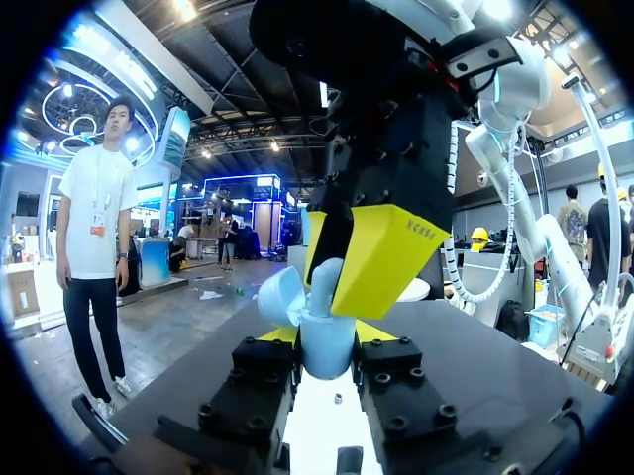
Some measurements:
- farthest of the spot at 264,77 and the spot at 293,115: the spot at 293,115
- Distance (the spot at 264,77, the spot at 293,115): 1.80 m
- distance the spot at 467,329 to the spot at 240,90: 6.67 m
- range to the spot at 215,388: 0.20 m
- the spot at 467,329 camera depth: 0.40 m
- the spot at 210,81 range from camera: 3.83 m
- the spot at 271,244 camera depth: 5.42 m
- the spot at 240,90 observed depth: 4.40 m
